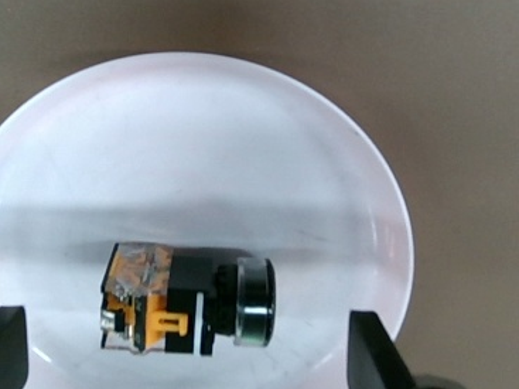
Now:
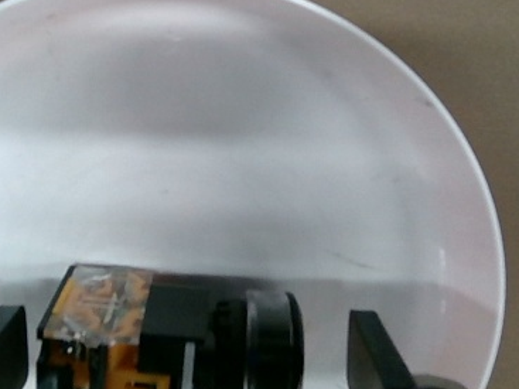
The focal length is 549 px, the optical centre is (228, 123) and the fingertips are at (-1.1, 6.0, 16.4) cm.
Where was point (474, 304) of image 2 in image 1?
[395, 268]
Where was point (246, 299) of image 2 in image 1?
[237, 263]
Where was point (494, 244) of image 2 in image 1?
[406, 231]
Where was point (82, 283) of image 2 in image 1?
[125, 255]
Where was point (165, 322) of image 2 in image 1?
[183, 280]
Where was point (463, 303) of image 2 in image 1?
[388, 267]
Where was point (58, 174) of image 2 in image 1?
[106, 180]
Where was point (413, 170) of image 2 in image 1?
[353, 175]
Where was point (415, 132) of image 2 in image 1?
[353, 150]
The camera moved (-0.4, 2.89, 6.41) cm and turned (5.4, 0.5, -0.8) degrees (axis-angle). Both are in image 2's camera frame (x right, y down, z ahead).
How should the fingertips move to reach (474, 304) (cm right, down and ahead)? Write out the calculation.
In image 1: (395, 268)
Lens distortion: small
With the camera's turn undone = (395, 268) rotated by (-5.4, -0.5, 0.8) degrees = (392, 327)
Disparity in x = 392 - 474 = -82 px
Pixels from centre = 392 - 228 = 164 px
Depth = (focal length * move right - pixels from centre * move ahead) / disparity = (549 * (-0.4) - 164 * 6.41) / (-82) = (-219.6 - 1051.24) / (-82) = -1270.84 / (-82) = 15.5 cm
Right of the camera = (x - centre x) * depth / focal length = (474 - 228) * 15.5 / 549 = 6.9 cm
Down from the camera = (y - centre y) * depth / focal length = (304 - 123) * 15.5 / 549 = 5.1 cm
Offset = (right, down, depth) - fingertips = (6.9, 5.1, 15.5) - (-1.1, 6.0, 16.4) = (8.0, -0.9, -0.9) cm
Between the fingers? no
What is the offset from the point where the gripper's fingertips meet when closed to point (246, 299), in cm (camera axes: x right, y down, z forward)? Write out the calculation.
In image 1: (237, 263)
Lens distortion: small
With the camera's turn undone = (237, 263) rotated by (-5.4, -0.5, 0.8) degrees = (230, 320)
Disparity in y = 320 - 299 = 21 px
Pixels from centre = 320 - 123 = 197 px
Depth = (focal length * move down - pixels from centre * move ahead) / disparity = (549 * 2.89 - 197 * 6.41) / 21 = (1586.61 - 1262.77) / 21 = 323.84 / 21 = 15.4 cm
Right of the camera = (x - centre x) * depth / focal length = (246 - 228) * 15.4 / 549 = 0.5 cm
Down from the camera = (y - centre y) * depth / focal length = (299 - 123) * 15.4 / 549 = 4.9 cm
Offset = (right, down, depth) - fingertips = (0.5, 4.9, 15.4) - (-1.1, 6.0, 16.4) = (1.6, -1.1, -1.0) cm
Between the fingers? yes
